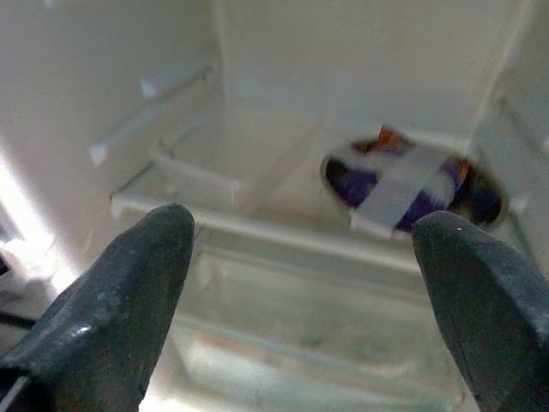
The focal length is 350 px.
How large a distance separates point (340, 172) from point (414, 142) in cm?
8.4

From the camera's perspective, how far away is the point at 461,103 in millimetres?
409

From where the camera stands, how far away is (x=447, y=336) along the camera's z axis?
0.279 ft

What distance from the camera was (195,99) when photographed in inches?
16.62

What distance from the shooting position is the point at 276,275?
0.514 m

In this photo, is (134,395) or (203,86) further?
(203,86)

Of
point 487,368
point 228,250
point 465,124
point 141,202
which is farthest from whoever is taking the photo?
point 228,250

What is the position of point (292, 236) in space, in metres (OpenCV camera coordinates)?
(0.013, 0.025, 0.277)

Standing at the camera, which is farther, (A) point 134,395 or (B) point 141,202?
(B) point 141,202

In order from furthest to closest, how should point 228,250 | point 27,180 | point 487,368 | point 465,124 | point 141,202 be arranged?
point 228,250 → point 465,124 → point 141,202 → point 27,180 → point 487,368

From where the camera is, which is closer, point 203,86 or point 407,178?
point 407,178

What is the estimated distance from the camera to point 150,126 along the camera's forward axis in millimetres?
357

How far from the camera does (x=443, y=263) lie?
0.281ft

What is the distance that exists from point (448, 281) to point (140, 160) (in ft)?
1.074

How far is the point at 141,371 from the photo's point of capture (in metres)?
0.071

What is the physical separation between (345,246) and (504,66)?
29.4 centimetres

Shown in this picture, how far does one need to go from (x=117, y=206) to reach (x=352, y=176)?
0.221 meters

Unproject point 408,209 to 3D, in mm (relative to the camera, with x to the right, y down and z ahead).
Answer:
(102, 4, 266)

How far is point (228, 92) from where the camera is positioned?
0.481 meters

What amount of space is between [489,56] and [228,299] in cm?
44.1

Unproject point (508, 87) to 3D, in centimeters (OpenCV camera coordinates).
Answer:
(25.1, -12.7, 37.2)

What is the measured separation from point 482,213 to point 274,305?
0.991ft

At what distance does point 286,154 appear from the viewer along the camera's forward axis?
1.121 feet
